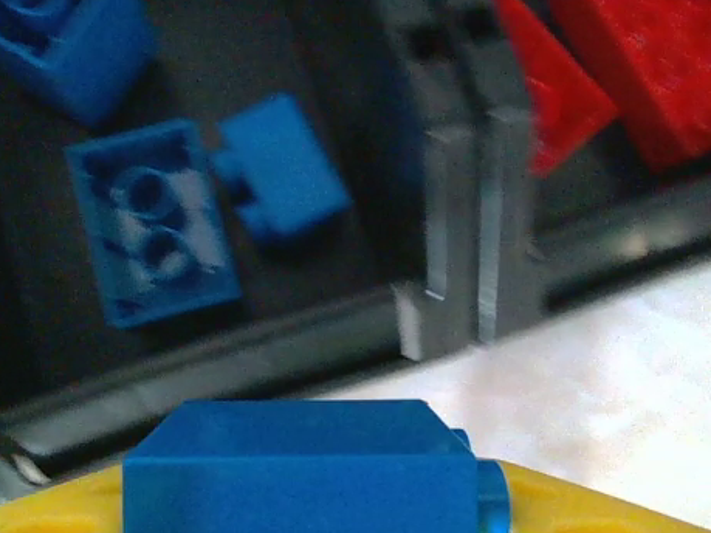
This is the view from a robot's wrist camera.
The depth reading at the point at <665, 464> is 18.0 cm.
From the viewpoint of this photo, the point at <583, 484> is 17.7 cm away.
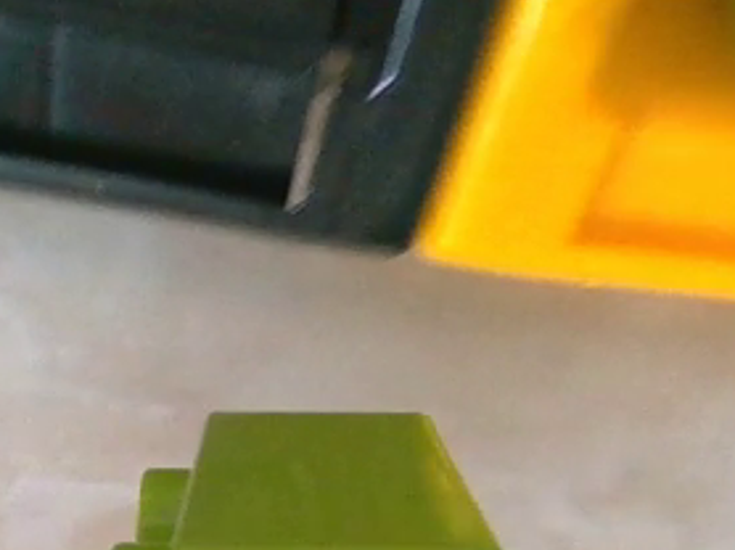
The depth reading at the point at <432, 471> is 7.7 cm.
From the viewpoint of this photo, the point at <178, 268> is 15.5 cm away.
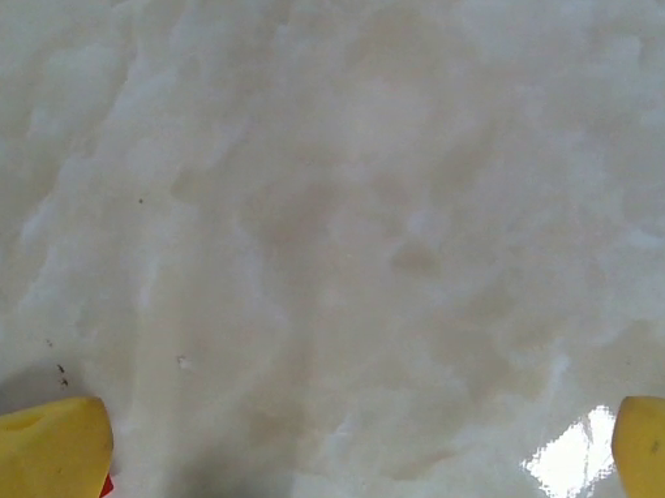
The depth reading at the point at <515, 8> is 16.2 cm.
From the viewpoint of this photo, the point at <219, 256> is 17.1 cm away.
